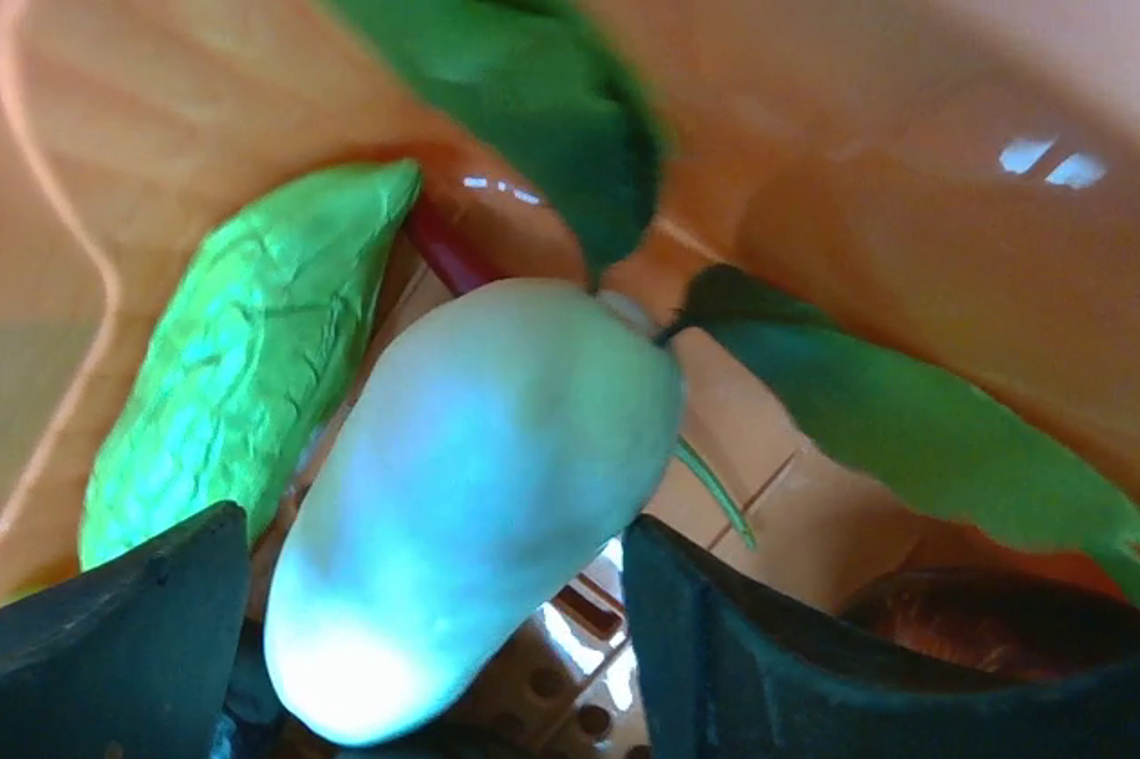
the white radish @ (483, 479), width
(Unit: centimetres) 5cm
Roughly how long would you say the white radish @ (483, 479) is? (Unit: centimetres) 11cm
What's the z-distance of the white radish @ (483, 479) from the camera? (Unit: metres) 0.14m
